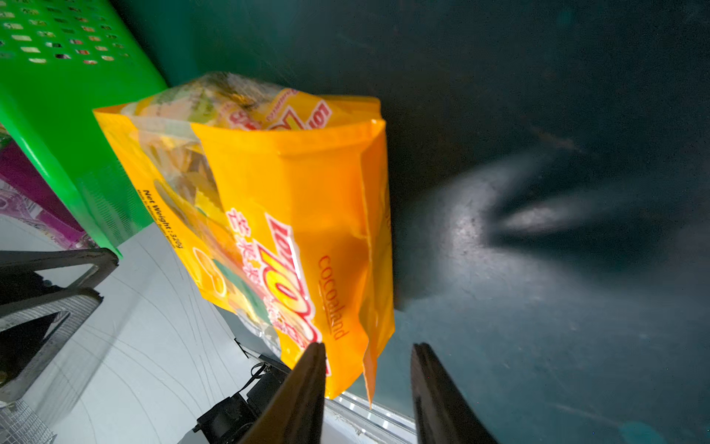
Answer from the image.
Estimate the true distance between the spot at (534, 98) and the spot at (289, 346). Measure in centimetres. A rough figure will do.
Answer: Estimated: 14cm.
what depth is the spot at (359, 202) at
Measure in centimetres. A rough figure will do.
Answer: Looks like 8cm.
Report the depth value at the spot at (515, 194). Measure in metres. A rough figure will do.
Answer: Somewhere near 0.09m.
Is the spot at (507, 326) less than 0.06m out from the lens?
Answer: no
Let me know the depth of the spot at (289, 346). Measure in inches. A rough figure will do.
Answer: The spot at (289, 346) sits about 5in away.
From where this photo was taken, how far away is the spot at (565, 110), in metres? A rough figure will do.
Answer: Maybe 0.07m.
